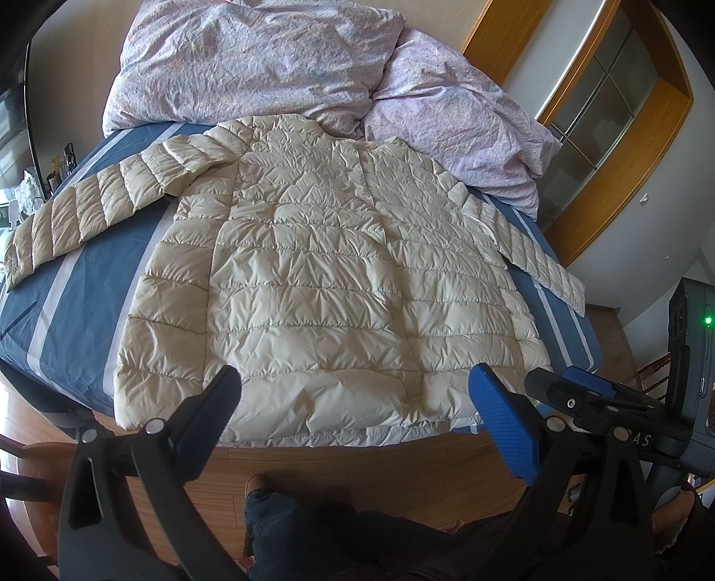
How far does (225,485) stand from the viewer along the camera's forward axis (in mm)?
658

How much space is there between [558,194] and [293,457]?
1.922m

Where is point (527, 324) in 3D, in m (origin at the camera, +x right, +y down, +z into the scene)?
(0.258, 0.049, 0.360)

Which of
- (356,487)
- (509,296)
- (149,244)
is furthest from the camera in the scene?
(356,487)

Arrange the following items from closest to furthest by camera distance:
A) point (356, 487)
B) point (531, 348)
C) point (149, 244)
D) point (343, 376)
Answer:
point (343, 376) → point (149, 244) → point (531, 348) → point (356, 487)

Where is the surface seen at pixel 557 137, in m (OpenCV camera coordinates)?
(1.025, -0.788, 0.970)

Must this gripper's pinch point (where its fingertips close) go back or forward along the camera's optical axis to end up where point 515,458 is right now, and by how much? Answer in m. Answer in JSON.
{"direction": "back", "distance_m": 0.066}

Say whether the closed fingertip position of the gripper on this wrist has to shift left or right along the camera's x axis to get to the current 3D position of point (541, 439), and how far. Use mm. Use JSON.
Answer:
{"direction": "right", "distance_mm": 55}

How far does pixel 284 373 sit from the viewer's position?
0.664ft

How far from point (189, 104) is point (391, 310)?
0.563m

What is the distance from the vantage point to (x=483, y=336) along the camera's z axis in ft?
0.993

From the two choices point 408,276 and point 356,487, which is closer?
point 408,276

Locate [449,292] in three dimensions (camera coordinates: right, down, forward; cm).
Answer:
(11.7, 0.0, 33.8)

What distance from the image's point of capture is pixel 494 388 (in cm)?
8.8

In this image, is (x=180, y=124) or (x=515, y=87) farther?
(x=515, y=87)

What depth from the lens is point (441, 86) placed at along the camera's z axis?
48.0 cm

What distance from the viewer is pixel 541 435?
61 mm

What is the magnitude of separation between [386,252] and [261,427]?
244 mm

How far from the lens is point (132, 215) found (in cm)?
26.5

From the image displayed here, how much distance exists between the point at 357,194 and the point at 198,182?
9.25 inches

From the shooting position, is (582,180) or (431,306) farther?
(582,180)

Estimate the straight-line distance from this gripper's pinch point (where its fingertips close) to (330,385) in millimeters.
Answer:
80

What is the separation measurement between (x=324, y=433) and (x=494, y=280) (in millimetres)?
334

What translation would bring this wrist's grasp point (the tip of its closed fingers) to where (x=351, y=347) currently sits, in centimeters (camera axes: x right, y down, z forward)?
(-0.4, 1.3, 10.5)

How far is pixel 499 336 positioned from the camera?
12.42 inches

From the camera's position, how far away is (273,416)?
181 millimetres

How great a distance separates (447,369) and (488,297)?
5.70 inches
